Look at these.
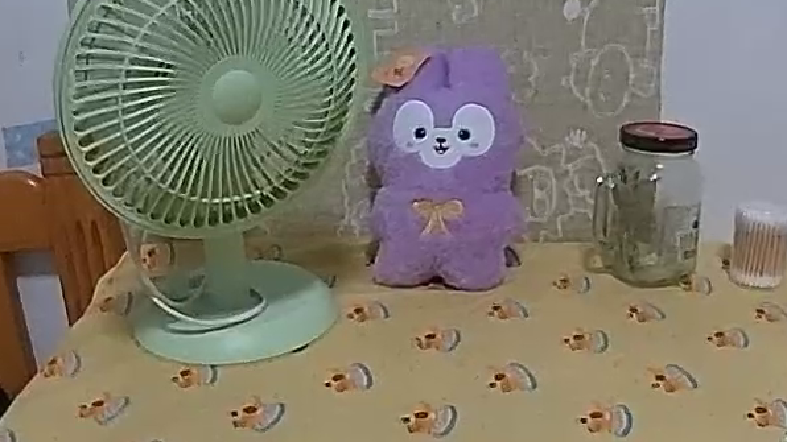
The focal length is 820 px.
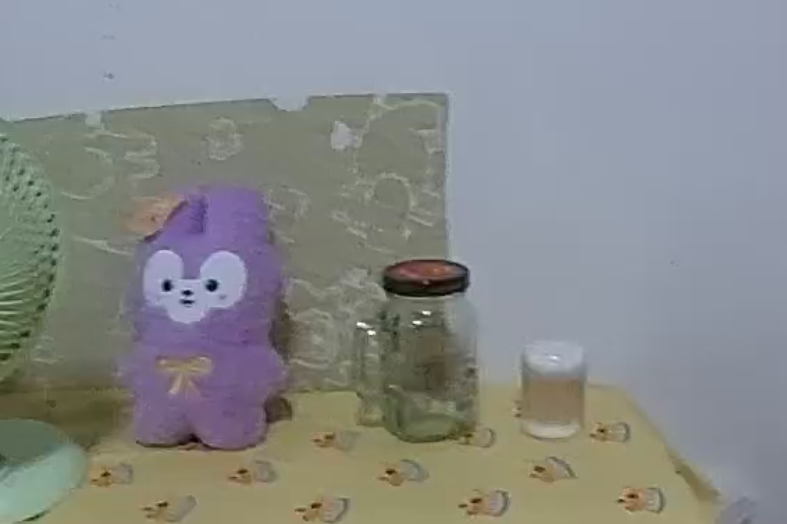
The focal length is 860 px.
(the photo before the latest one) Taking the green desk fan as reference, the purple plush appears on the right side in the photo.
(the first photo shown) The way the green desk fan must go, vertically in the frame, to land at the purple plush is down.
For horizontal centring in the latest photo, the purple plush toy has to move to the right.
